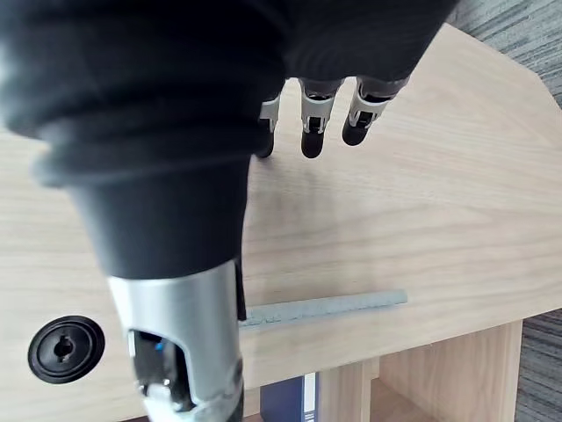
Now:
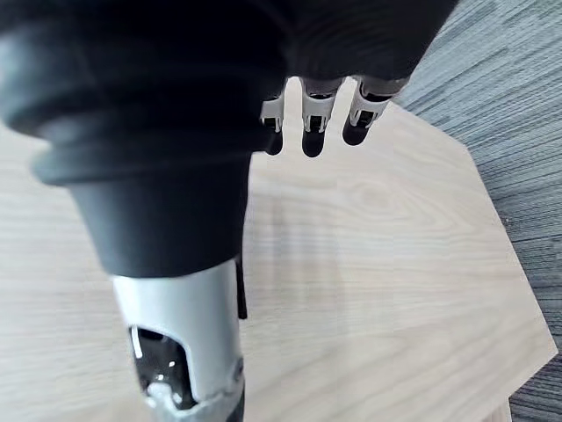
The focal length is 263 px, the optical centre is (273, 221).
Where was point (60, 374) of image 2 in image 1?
hidden
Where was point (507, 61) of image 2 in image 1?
out of view
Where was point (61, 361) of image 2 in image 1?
hidden
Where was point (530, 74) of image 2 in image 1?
out of view
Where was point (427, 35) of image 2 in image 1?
on the gripper
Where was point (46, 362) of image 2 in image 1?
hidden
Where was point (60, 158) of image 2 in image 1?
on the gripper
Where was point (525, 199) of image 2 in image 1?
out of view
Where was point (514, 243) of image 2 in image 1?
out of view
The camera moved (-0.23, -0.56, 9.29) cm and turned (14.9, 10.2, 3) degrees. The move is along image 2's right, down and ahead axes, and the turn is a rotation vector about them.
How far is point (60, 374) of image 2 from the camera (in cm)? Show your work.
Same point in image 1: hidden, so can't triangulate
Depth: about 13.0 cm
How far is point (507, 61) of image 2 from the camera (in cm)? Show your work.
Same point in image 1: out of view, so can't triangulate
Depth: about 57.8 cm
